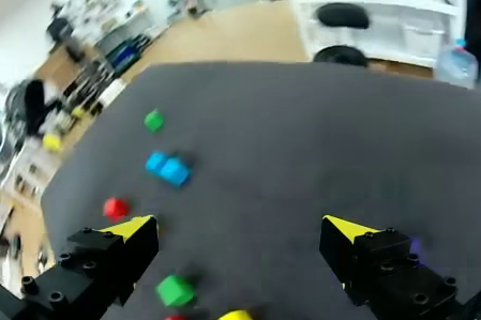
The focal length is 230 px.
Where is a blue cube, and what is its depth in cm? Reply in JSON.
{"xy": [174, 171], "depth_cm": 33.5}
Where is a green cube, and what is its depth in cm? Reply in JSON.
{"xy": [177, 292], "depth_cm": 20.6}
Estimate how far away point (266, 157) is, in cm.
32.9
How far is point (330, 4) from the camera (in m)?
1.006
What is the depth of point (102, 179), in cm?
44.5
